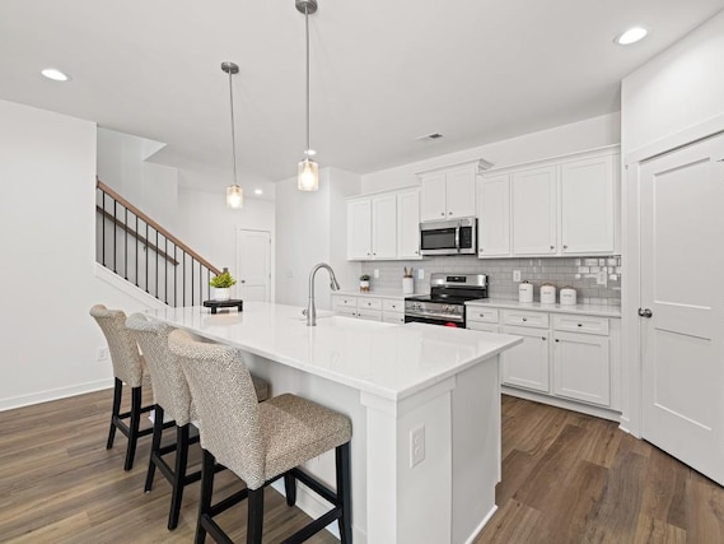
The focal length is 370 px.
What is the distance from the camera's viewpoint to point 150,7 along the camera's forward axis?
6.89 ft

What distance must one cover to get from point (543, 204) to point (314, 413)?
118 inches

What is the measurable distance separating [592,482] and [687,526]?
1.44 feet

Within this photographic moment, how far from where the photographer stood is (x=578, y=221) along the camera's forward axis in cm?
326

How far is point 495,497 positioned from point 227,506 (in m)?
1.37

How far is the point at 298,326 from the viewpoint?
2241 mm

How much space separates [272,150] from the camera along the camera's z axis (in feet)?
14.9

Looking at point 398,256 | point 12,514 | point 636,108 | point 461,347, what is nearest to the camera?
point 461,347

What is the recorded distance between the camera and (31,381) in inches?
137

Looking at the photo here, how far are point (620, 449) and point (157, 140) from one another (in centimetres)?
525

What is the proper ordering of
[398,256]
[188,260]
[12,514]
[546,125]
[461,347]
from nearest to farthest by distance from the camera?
[461,347] < [12,514] < [546,125] < [398,256] < [188,260]

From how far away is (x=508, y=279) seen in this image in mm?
4051

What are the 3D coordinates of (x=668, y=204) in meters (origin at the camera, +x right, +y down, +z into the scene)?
(2.05, -0.45, 2.38)

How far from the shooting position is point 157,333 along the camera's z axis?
1.79 m

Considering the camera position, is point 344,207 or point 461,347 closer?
point 461,347

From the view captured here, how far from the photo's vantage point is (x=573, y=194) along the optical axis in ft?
10.8

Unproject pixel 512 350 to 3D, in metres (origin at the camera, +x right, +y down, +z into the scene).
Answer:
(1.44, 0.75, 3.45)

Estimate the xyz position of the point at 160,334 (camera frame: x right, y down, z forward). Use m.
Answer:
(-0.95, 0.30, 1.78)

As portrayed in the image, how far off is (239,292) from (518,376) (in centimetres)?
576

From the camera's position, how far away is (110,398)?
3596mm

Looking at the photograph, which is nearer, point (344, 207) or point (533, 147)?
point (533, 147)

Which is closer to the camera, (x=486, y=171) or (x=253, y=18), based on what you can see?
(x=253, y=18)

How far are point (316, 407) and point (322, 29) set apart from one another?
2187 millimetres
